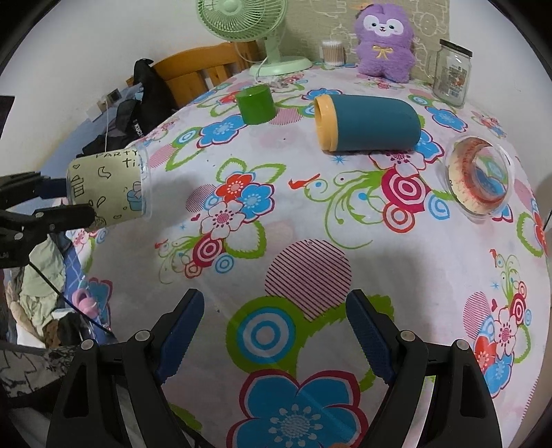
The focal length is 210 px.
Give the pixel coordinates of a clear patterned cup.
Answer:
[479, 174]

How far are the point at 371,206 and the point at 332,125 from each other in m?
0.08

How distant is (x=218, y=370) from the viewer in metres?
0.12

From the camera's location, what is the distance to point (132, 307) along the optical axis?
15.5cm

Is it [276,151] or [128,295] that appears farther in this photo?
[276,151]

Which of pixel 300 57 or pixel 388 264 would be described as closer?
pixel 388 264

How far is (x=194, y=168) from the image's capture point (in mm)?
243

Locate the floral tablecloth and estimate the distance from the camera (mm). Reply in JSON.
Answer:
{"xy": [276, 241], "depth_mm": 165}

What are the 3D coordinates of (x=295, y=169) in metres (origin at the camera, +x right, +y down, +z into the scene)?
(0.021, -0.067, 0.205)

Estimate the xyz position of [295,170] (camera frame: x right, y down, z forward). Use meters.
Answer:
(0.020, -0.065, 0.203)

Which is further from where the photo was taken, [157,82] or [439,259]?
[157,82]

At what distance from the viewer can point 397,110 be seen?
0.16 m

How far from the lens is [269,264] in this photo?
6.13 inches

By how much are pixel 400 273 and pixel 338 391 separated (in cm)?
9.1

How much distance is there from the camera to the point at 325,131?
176 mm

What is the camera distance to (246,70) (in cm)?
49.1

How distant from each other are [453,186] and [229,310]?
0.753 feet

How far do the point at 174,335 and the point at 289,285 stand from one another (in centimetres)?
8.7

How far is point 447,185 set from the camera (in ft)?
0.53
